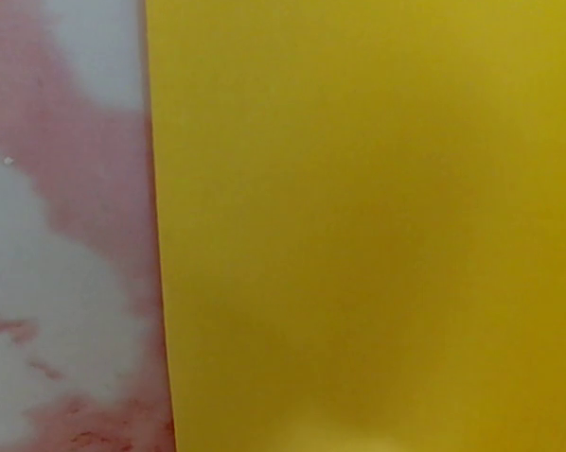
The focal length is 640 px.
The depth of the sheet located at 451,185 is 8.6 cm.
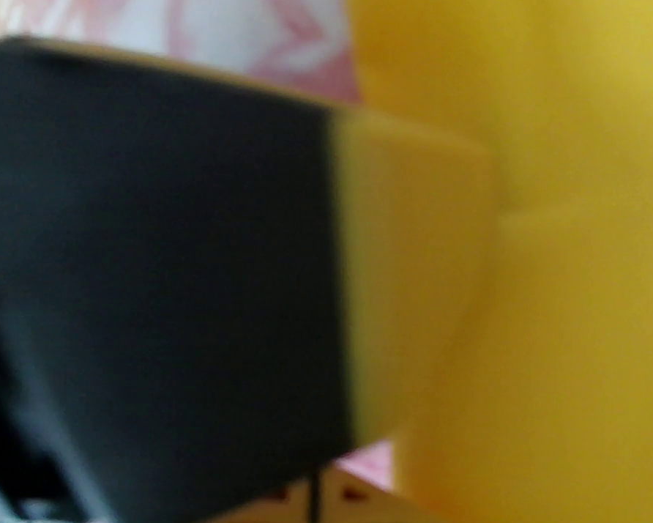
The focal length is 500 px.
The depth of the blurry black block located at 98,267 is 3.3 cm.
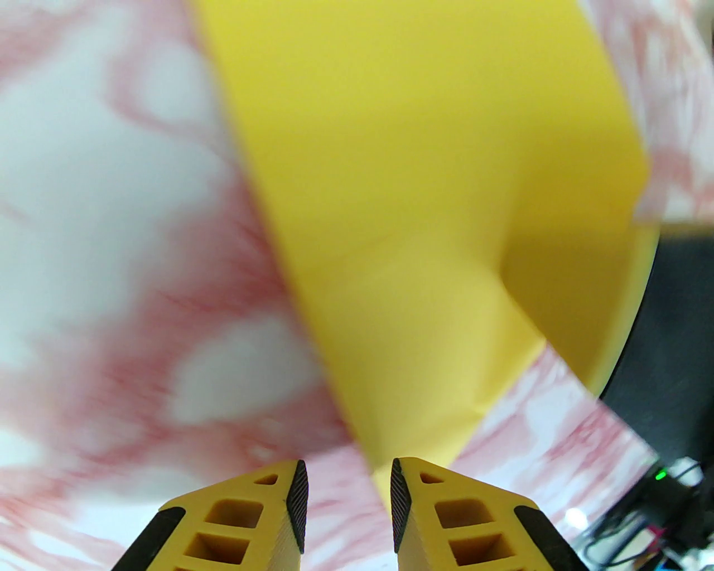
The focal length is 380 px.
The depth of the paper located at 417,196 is 7.5 cm.
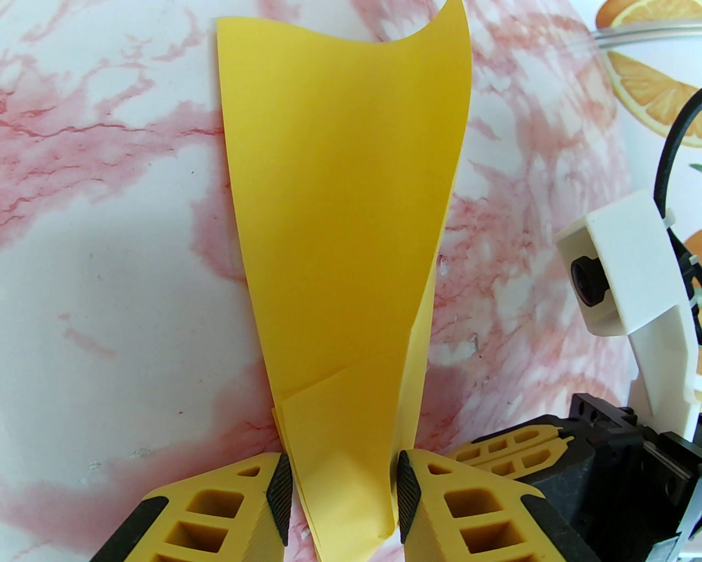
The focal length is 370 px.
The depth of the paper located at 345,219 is 10.3 cm.
